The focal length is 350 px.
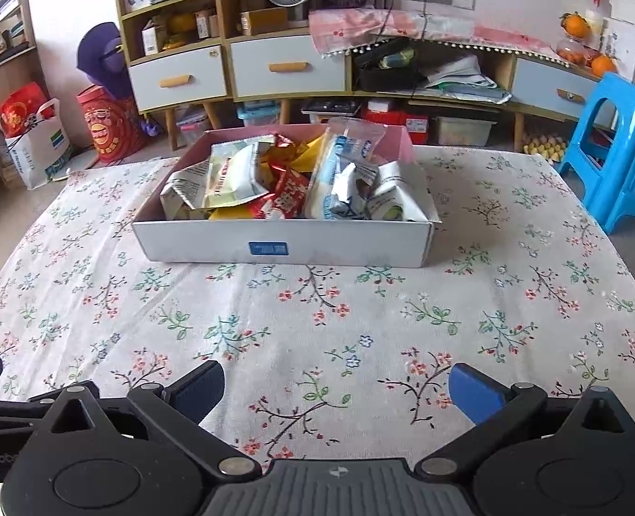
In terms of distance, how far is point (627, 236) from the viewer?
754 mm

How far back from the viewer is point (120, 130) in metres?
1.191

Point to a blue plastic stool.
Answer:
[631, 153]

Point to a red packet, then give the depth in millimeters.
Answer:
[289, 193], 267 millimeters

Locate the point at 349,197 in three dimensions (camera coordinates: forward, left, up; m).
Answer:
(0.253, -0.023, 0.045)

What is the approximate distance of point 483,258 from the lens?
277 mm

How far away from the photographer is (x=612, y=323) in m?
0.211

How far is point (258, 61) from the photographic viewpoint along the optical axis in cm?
95.7

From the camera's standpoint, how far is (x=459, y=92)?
0.941 meters

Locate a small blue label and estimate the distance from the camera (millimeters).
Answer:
(268, 249), 271 millimeters

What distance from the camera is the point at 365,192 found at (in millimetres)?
262

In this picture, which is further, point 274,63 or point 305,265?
point 274,63

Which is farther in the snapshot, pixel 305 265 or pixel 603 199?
pixel 603 199

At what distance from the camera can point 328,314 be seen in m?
0.244

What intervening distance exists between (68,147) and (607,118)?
7.688 ft

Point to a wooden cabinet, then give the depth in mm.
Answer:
(255, 64), 967 mm

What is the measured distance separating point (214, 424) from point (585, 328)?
283 millimetres

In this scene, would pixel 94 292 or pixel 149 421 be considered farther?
pixel 94 292

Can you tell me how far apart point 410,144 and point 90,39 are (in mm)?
1301

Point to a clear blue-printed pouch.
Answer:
[343,163]

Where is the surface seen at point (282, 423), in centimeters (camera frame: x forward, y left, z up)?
(18.5, 2.2, -9.6)

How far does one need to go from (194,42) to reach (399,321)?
124.2 cm
